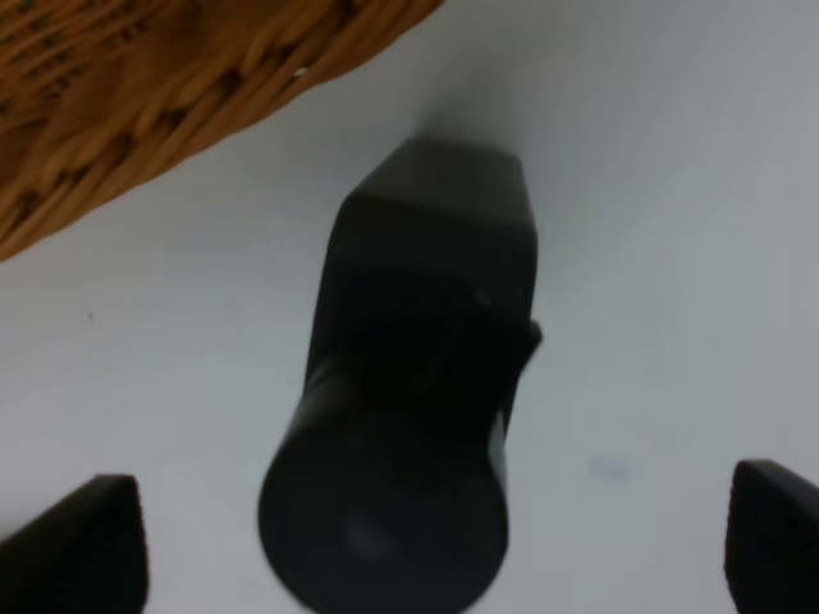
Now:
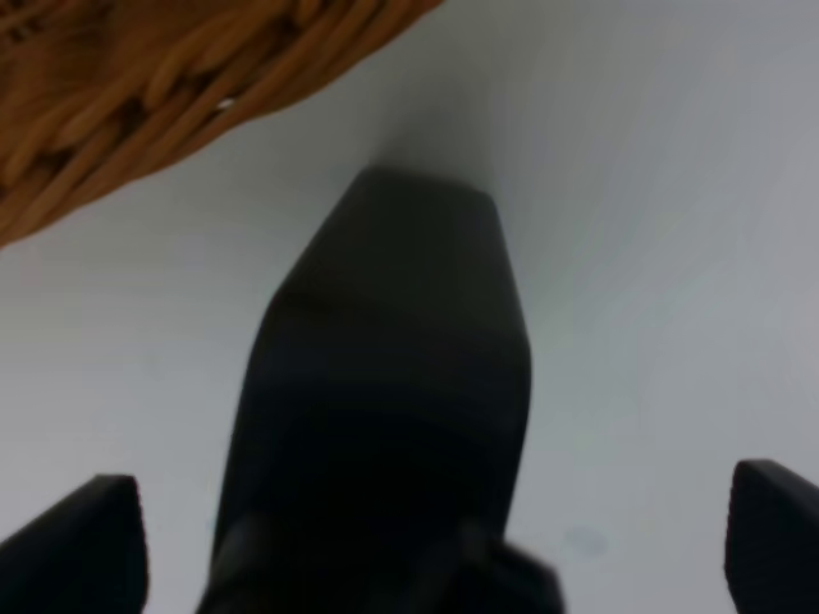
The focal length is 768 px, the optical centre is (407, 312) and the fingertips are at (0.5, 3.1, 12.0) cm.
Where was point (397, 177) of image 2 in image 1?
[438, 144]
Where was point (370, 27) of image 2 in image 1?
[411, 6]
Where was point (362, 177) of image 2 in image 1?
[406, 144]
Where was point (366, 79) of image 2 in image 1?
[409, 62]
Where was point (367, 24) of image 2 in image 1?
[409, 4]
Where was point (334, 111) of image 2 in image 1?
[382, 90]
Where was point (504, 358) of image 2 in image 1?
[516, 242]
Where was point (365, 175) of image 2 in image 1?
[411, 141]
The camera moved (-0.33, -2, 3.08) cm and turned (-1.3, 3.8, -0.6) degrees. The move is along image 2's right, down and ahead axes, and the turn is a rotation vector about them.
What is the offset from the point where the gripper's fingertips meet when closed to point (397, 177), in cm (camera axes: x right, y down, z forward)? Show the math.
In image 1: (438, 144)
Lens distortion: small
With the camera's turn undone = (438, 144) rotated by (1.3, -3.8, 0.6) degrees = (389, 126)
Parallax in y = 126 - 177 = -51 px
Pixels from centre = 126 - 312 = -186 px
Depth = (focal length · move down - pixels from centre · move ahead) / parallax = (768 · (-2) - (-186) · 3.08) / (-51) = (-1536 - (-572.88)) / (-51) = -963.12 / (-51) = 18.9 cm
Right of the camera = (x - centre x) · depth / focal length = (397 - 407) · 18.9 / 768 = -0.2 cm
Down from the camera = (y - centre y) · depth / focal length = (177 - 312) · 18.9 / 768 = -3.3 cm
From the fingertips = (right, down, depth) - fingertips = (-0.2, -3.3, 18.9) - (0.5, 3.1, 12.0) = (-0.7, -6.4, 6.9) cm
Would closing now pinch that exact spot? no
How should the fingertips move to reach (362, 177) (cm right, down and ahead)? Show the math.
In image 1: (406, 144)
Lens distortion: small
With the camera's turn undone = (406, 144) rotated by (1.3, -3.8, 0.6) degrees = (357, 125)
Parallax in y = 125 - 177 = -52 px
Pixels from centre = 125 - 312 = -187 px
Depth = (focal length · move down - pixels from centre · move ahead) / parallax = (768 · (-2) - (-187) · 3.08) / (-52) = (-1536 - (-575.96)) / (-52) = -960.04 / (-52) = 18.5 cm
Right of the camera = (x - centre x) · depth / focal length = (362 - 407) · 18.5 / 768 = -1.1 cm
Down from the camera = (y - centre y) · depth / focal length = (177 - 312) · 18.5 / 768 = -3.3 cm
From the fingertips = (right, down, depth) - fingertips = (-1.1, -3.3, 18.5) - (0.5, 3.1, 12.0) = (-1.6, -6.4, 6.5) cm
Would closing now pinch that exact spot? no
